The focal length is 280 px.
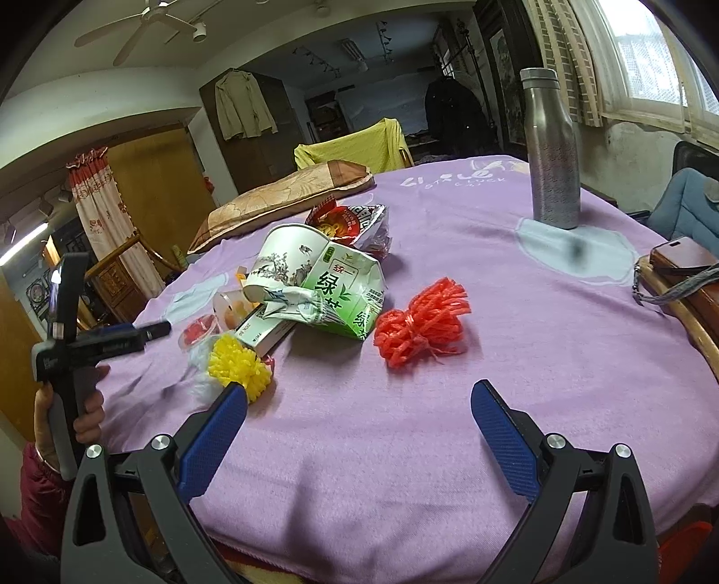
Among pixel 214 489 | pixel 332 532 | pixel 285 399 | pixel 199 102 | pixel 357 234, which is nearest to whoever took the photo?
pixel 332 532

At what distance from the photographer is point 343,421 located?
6.50 inches

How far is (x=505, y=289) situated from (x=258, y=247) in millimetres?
514

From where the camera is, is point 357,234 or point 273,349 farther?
point 357,234

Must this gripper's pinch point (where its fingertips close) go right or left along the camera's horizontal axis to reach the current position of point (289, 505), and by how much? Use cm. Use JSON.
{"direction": "left", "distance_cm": 3.9}

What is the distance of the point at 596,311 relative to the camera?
0.525ft

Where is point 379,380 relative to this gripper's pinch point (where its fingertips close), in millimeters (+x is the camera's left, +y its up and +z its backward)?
(-11, -15, -57)

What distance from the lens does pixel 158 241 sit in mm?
1754

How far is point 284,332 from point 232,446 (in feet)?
0.406

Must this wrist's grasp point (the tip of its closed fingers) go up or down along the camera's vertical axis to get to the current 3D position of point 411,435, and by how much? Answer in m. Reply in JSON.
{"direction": "down", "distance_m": 0.036}

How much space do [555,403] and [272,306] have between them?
0.213 metres

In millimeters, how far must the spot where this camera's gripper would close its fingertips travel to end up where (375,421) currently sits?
45

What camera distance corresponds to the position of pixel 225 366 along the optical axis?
18.5 cm

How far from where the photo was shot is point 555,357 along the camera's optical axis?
14.8 cm

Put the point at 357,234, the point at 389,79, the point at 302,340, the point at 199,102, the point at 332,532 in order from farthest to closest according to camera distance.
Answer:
the point at 389,79
the point at 199,102
the point at 357,234
the point at 302,340
the point at 332,532

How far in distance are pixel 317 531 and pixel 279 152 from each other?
301.0cm

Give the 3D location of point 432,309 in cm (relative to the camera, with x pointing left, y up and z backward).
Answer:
(-4.6, -0.2, -17.6)

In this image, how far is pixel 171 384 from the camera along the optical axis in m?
0.248

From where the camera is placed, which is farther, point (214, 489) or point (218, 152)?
point (218, 152)

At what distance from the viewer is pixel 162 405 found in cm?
21.8

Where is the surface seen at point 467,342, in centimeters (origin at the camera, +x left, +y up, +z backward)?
(-7.7, -2.6, -18.9)

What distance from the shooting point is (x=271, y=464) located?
144 millimetres

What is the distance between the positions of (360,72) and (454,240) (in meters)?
5.314

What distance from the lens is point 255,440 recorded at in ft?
0.541

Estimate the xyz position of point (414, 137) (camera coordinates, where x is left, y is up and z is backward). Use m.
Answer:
(-0.875, 2.740, -3.824)

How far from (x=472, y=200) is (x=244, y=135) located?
2395 millimetres

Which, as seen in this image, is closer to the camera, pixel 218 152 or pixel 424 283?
pixel 424 283
